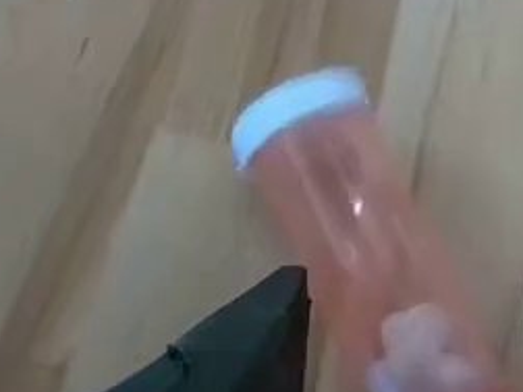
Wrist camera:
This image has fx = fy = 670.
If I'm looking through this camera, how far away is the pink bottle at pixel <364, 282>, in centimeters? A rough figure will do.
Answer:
13 cm
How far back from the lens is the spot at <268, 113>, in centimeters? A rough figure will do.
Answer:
12 cm
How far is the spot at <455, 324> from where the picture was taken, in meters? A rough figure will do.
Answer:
0.12 m
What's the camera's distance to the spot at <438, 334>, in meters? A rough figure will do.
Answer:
0.12 m
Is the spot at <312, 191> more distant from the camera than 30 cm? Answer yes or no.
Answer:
no
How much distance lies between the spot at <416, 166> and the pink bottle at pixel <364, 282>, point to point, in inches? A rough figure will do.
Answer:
1 in
